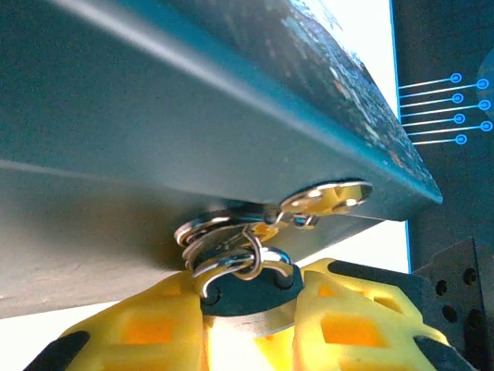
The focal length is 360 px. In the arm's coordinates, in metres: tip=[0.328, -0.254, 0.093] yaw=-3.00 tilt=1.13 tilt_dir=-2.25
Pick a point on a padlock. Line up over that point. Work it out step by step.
Padlock: pixel (243, 284)
Where the gripper would land: (72, 272)
Gap right in the image: about -0.012 m, after correcting for the viewing angle (in raw pixels, the point is right of the landing spot)
Gap up in the image: about 0.004 m
Image right, in the arm's axes = (cos(yaw), sin(yaw)) = (cos(-3.00), sin(-3.00)) = (-0.990, -0.141)
Image up, in the arm's axes = (-sin(yaw), cos(yaw)) = (0.141, -0.990)
Move = gap right * image right + gap up * image up = -0.012 * (-0.990, -0.141) + 0.004 * (0.141, -0.990) = (0.012, -0.002) m
Target = tip + move = (0.328, -0.254) + (0.012, -0.002) = (0.340, -0.256) m
Distance to move = sqrt(0.012^2 + (-0.002)^2) = 0.012 m
Lined up already (within 0.02 m)? 0.012 < 0.02, so yes
